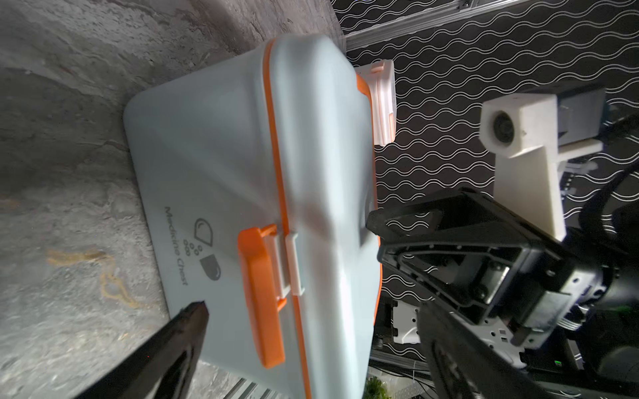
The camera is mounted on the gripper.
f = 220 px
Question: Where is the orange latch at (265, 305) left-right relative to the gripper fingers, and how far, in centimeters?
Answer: left by 2.1 centimeters

